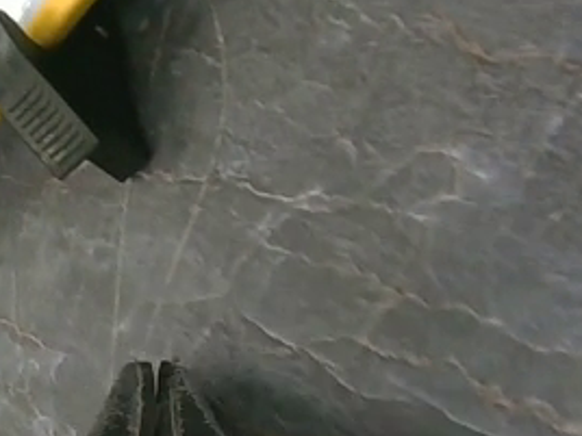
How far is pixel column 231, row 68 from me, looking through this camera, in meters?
It's about 0.162m away.
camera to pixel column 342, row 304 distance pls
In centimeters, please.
That's 13.5cm.
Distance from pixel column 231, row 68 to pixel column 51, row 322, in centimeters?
About 6.8cm, straight-line.
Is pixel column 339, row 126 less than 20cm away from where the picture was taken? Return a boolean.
true
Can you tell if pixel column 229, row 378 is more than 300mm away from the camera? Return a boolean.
false
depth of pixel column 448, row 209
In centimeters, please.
12.7cm.
